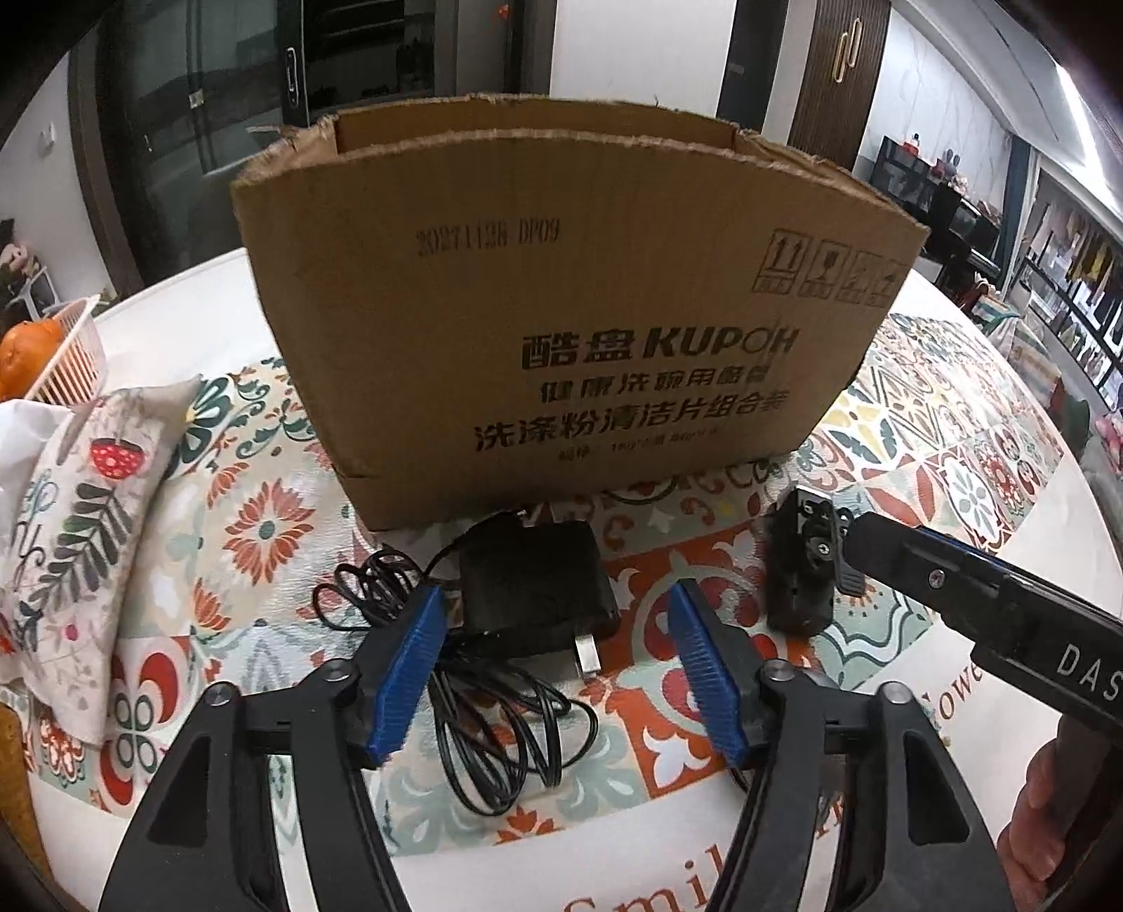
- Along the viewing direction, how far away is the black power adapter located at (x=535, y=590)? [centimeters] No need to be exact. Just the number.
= 14
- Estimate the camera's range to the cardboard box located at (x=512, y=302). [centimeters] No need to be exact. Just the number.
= 10
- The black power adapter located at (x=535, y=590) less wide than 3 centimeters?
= No
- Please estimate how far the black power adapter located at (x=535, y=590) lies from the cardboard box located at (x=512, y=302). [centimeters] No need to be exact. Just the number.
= 9
